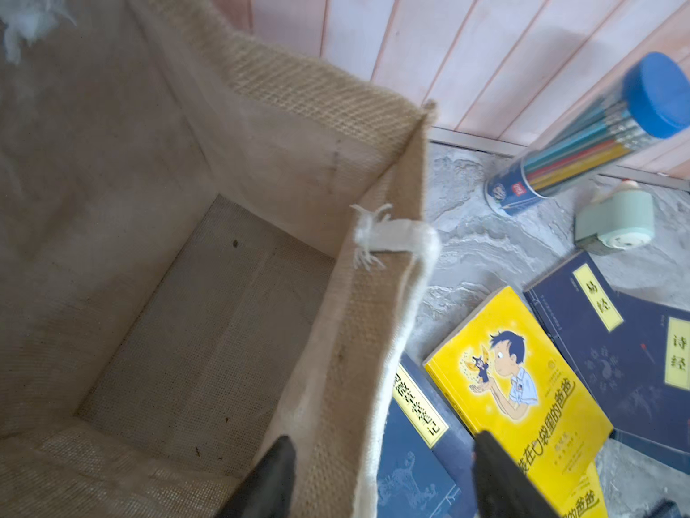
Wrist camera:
Prompt: In relation to the bright yellow cartoon book located at [515, 392], is the tan canvas bag located at [91, 404] right or left in the image?
Response: Left.

Prompt: Look at the navy book located at [425, 487]: is the tan canvas bag located at [91, 404] to its left or its right in the photo?
Response: Left.

Prompt: Advancing 50 cm: do the gripper fingertips pass the bright yellow cartoon book located at [515, 392]?
Response: Yes.

